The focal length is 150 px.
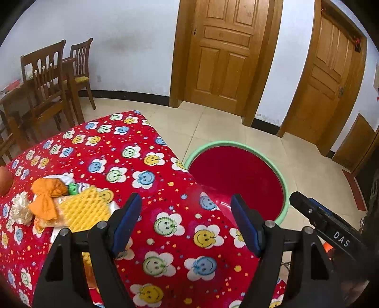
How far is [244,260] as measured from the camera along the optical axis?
0.469 ft

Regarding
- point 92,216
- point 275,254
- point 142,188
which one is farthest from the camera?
point 142,188

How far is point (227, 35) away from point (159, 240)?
175.9 cm

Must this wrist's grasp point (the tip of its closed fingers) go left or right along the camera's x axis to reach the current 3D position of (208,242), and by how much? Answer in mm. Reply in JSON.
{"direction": "right", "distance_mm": 28}

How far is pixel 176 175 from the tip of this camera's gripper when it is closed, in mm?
110

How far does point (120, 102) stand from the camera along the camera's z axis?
1645 mm

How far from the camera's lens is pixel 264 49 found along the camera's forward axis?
100.2 centimetres

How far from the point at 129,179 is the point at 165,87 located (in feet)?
5.07

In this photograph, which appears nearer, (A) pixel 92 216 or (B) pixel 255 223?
(B) pixel 255 223

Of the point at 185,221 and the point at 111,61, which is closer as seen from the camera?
the point at 185,221

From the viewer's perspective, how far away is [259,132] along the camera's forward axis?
1.50m

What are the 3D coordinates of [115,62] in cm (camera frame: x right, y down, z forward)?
(-90.0, -117.7, 138.0)

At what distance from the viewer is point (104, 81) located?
1.59 m

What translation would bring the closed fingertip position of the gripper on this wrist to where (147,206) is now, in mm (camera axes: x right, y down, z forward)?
(-56, 34, 60)

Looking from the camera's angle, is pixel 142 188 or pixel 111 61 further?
pixel 111 61

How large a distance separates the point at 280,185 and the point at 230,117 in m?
1.48

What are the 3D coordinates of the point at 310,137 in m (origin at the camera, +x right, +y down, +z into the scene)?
(1.744, -0.268, 1.524)

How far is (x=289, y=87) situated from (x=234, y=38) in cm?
78.3

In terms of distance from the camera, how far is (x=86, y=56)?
1.01 meters

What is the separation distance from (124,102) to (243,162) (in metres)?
1.77

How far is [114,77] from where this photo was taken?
1.52 meters

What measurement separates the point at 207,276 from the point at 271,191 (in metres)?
0.27

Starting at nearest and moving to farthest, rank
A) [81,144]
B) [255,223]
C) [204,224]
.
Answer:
[255,223]
[204,224]
[81,144]

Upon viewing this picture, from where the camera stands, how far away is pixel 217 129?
141.0 centimetres

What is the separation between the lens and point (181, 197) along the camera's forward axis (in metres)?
0.21

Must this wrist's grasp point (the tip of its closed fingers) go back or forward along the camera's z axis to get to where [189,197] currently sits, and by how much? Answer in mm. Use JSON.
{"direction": "forward", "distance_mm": 81}

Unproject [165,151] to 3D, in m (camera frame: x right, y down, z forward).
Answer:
(-0.043, -0.010, 0.278)
